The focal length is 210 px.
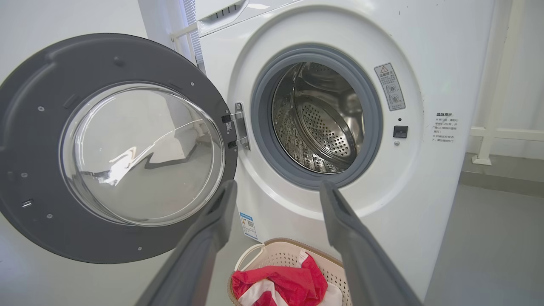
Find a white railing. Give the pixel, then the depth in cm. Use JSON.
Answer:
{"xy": [493, 131], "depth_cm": 77.2}

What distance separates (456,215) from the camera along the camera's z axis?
27.18 inches

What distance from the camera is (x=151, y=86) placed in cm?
40.3

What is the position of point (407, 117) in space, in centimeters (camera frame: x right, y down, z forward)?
(21.8, -5.4, 33.7)

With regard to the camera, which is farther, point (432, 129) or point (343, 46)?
point (343, 46)

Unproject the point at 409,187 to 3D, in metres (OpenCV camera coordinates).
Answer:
(0.234, 0.064, 0.357)

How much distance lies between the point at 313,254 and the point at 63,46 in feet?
2.099

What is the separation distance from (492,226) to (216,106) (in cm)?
92.4

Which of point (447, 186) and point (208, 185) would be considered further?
point (208, 185)

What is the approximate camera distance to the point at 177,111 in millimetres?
442

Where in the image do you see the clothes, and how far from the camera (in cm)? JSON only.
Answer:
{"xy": [280, 284], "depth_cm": 44.2}

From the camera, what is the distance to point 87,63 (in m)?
0.334

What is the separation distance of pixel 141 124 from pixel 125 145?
48 millimetres

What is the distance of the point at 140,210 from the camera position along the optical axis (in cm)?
41.9

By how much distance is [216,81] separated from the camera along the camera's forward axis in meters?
0.540

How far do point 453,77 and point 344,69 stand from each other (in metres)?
0.155

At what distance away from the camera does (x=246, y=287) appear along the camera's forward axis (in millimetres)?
451

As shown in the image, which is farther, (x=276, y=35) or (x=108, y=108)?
(x=276, y=35)

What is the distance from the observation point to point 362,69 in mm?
354
